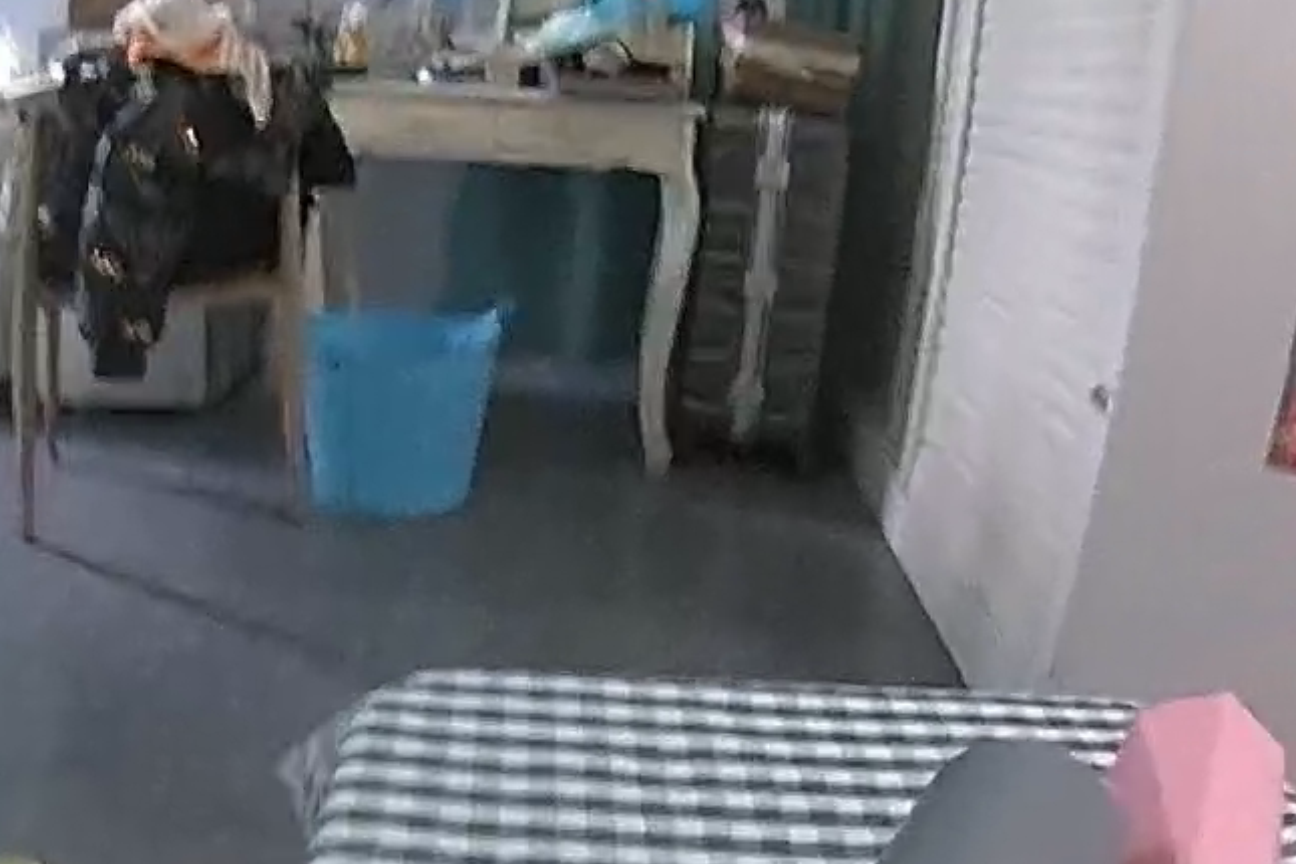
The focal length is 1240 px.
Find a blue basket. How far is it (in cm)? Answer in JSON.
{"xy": [394, 378], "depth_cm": 191.3}
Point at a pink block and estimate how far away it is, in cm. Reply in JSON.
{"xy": [1198, 768], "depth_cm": 37.4}
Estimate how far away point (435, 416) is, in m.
1.969
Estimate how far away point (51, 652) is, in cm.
150.4
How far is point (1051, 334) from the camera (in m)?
1.414
